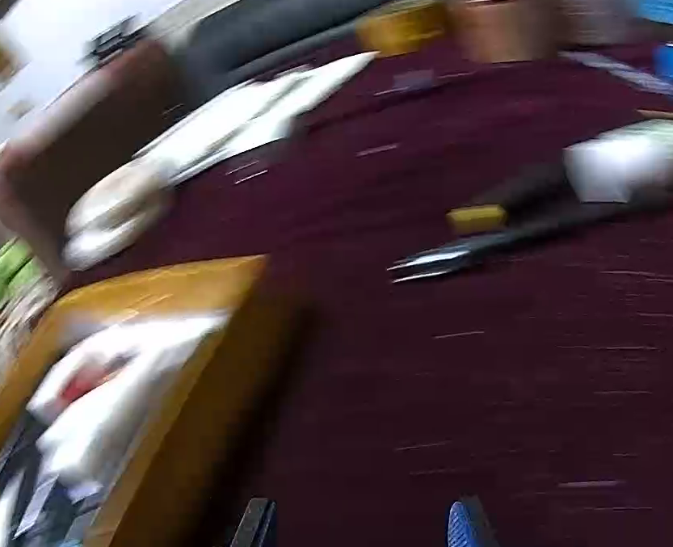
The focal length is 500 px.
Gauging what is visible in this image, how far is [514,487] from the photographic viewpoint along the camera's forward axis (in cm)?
14.1

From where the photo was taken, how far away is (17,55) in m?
1.961

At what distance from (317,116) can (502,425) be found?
38.4cm

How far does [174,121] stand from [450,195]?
1732 mm

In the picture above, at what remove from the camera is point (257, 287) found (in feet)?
0.813

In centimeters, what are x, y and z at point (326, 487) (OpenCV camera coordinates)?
(-0.4, 7.9, 17.3)

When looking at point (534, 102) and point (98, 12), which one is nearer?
point (534, 102)

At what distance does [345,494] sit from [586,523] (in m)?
0.086

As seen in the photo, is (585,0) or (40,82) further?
(40,82)

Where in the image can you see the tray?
(194, 359)

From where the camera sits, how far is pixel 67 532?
0.672 ft

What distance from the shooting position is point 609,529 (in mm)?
117

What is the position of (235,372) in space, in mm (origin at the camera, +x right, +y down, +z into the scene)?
(-47, 45, 226)

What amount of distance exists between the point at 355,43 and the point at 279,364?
0.557m

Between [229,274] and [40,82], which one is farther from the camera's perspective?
[40,82]

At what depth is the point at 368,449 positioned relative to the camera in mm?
177

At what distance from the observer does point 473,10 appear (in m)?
0.372

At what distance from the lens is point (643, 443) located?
5.13 inches
